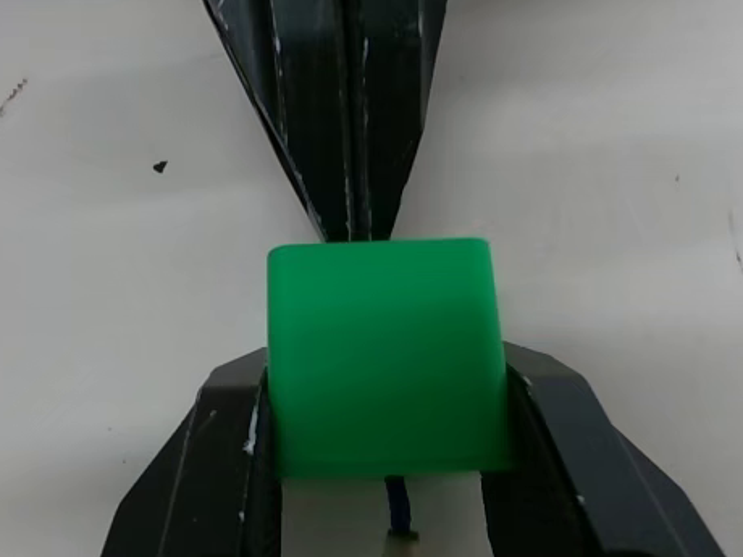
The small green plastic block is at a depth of 7 cm.
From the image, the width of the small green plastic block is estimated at 3 cm.
